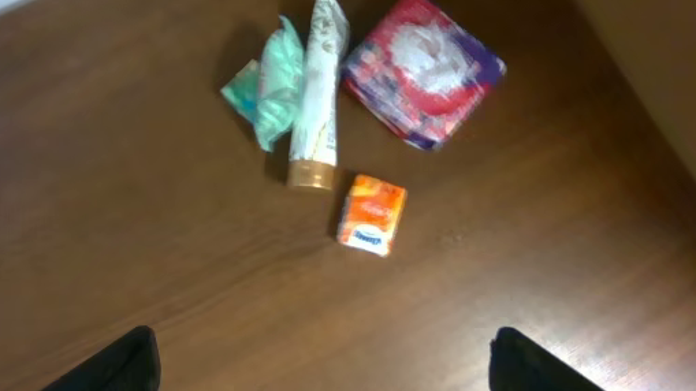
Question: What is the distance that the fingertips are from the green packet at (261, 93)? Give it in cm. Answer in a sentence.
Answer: Right now, the green packet at (261, 93) is 36.0 cm from the gripper tips.

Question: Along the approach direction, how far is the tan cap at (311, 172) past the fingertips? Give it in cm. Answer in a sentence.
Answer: Looking down the gripper's axis, the fingertips are behind the tan cap at (311, 172) by 34.9 cm.

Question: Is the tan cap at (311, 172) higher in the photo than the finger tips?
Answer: Yes.

